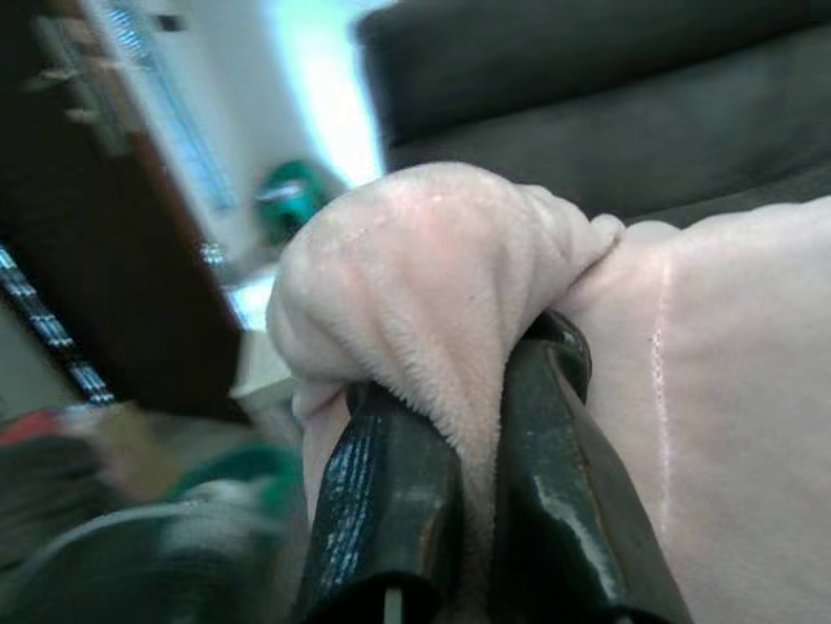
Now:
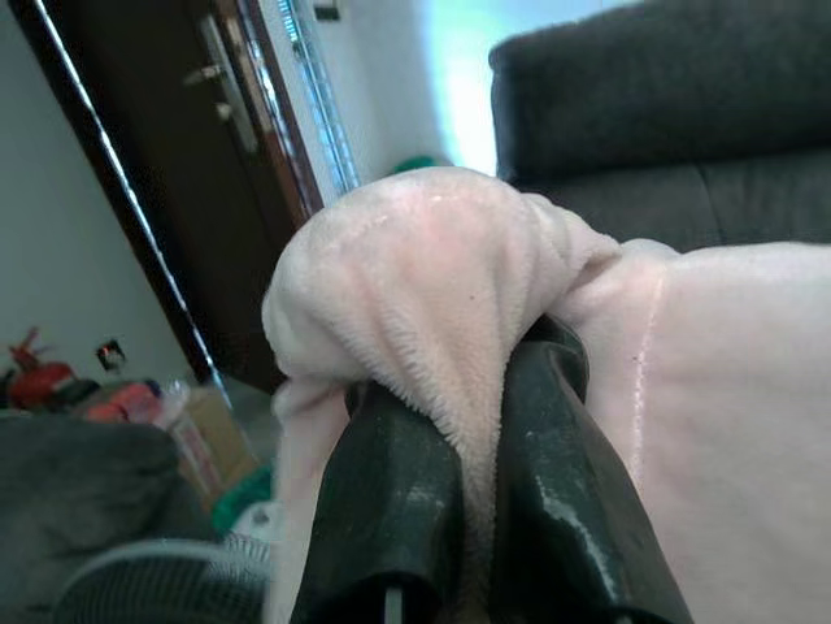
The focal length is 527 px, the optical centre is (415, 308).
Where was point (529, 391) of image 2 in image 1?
on the gripper
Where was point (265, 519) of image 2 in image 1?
[208, 497]
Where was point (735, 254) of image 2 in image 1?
on the gripper
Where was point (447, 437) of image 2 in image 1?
on the gripper
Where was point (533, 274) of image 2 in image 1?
on the gripper
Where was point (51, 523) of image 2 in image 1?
out of view
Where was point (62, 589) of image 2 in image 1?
[1, 606]
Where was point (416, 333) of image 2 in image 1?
moved
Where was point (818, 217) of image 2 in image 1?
[649, 136]
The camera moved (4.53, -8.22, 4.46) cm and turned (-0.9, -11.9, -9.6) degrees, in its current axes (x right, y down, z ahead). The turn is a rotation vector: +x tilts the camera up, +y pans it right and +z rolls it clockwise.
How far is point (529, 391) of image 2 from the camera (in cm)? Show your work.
Same point in image 1: it moves with the camera, so can't triangulate
Depth ≈ 6.3 cm
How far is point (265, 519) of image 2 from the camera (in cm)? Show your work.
Same point in image 1: (208, 497)
Lens distortion: small
Corrected for the turn = (208, 497) rotated by (0.9, 11.9, 9.6) degrees = (301, 451)
Shift in y = 451 − 519 = -68 px
Pixels from centre = 451 − 308 = 143 px
Depth = (focal length × move down − pixels from centre × move ahead) / shift = (527 × (-8.22) − 143 × 4.46) / (-68) = (-4331.94 − 637.78) / (-68) = -4969.72 / (-68) = 73.1 cm
